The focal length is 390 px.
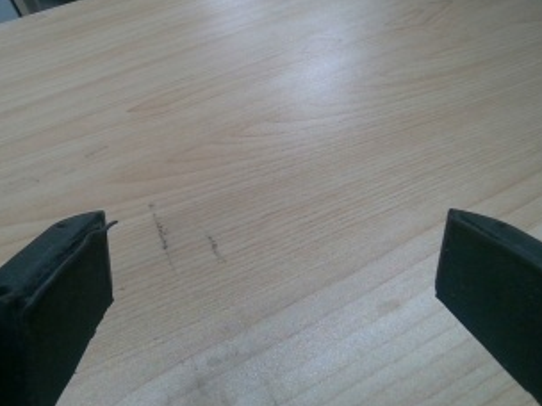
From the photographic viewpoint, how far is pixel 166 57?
27.5cm

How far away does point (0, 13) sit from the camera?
43.85 inches

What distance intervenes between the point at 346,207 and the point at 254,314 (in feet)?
0.229

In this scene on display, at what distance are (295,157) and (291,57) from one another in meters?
0.095

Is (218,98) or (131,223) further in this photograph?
(218,98)

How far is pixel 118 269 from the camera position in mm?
171

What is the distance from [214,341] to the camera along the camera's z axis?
152mm

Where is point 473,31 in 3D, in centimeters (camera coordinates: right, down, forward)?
(13.9, -11.9, 28.4)

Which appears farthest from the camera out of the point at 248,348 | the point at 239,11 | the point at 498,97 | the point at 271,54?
the point at 239,11

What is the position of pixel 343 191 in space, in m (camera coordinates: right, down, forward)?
(0.035, -0.006, 0.198)

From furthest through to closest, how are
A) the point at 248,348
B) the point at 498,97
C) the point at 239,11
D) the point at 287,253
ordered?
1. the point at 239,11
2. the point at 498,97
3. the point at 287,253
4. the point at 248,348

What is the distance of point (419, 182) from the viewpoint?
0.202m

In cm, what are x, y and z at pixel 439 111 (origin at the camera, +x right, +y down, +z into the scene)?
(9.6, -5.3, 23.4)

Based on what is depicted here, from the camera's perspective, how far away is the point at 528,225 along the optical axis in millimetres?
186

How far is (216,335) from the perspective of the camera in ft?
0.505

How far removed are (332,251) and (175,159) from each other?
3.94 inches

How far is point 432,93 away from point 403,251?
4.58 inches

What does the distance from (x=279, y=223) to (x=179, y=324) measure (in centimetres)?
6.5

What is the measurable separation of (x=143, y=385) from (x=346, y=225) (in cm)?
11.1

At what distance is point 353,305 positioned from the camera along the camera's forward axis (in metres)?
0.162

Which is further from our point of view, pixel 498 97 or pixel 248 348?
pixel 498 97

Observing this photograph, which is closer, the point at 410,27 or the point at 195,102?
the point at 195,102

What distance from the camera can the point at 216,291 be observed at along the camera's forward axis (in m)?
0.166
